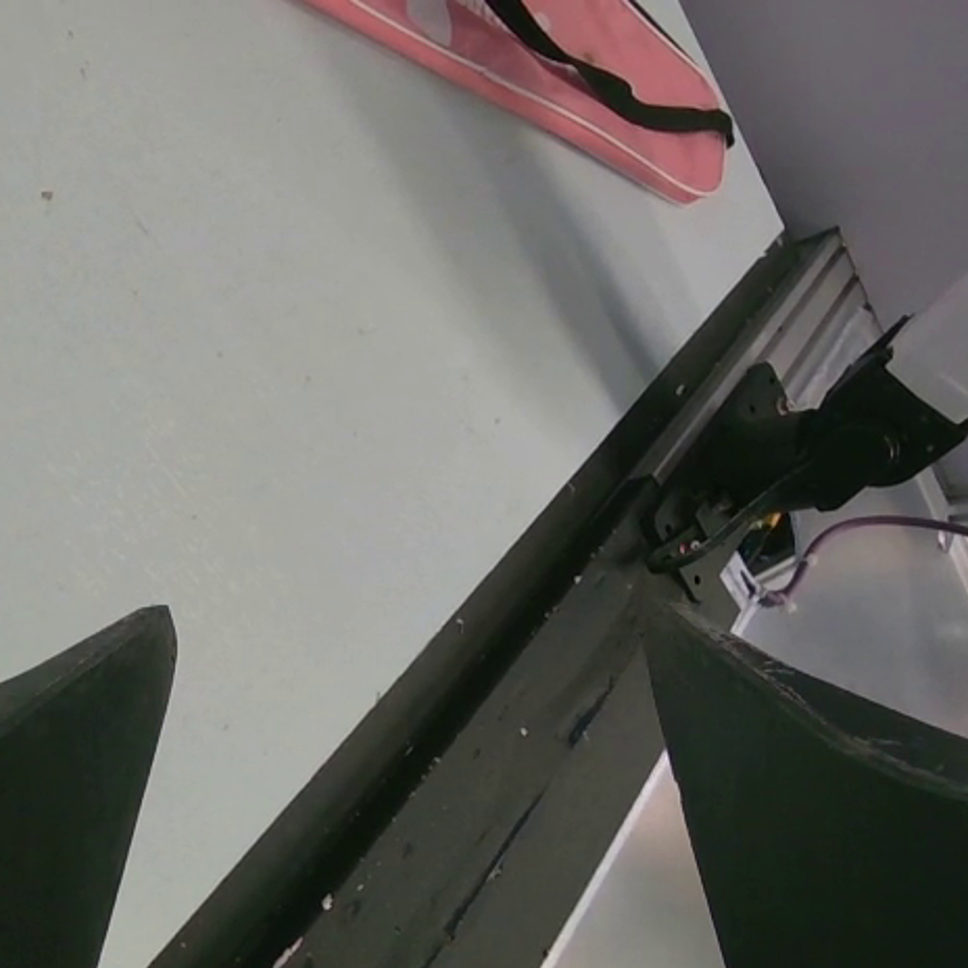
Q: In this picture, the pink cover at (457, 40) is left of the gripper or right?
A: right
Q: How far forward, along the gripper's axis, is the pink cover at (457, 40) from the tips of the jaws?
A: 15.5 inches along the approach axis.
